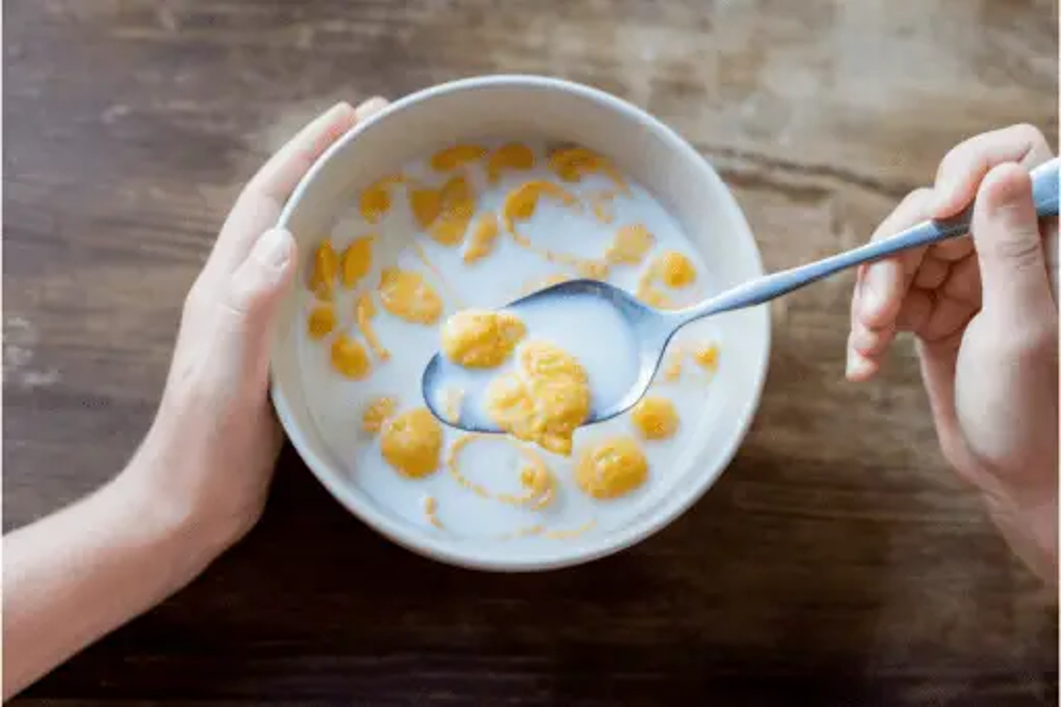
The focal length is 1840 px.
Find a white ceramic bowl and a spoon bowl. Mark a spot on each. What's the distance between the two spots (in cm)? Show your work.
White ceramic bowl: at (641, 164), depth ≈ 52.9 cm
Spoon bowl: at (587, 307), depth ≈ 51.3 cm
Difference in the image plane ≈ 4.5 cm
Depth difference = 52.9 − 51.3 = 1.6 cm
Total distance = √(difference in the image plane² + depth difference²) = √(4.5² + 1.6²) = 4.8 cm
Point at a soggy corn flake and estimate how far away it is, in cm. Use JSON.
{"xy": [541, 399], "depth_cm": 50.2}
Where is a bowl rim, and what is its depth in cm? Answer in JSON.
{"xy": [564, 548], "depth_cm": 49.5}
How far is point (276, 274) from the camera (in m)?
0.497
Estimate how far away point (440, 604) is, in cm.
54.9
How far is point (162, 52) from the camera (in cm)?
56.5
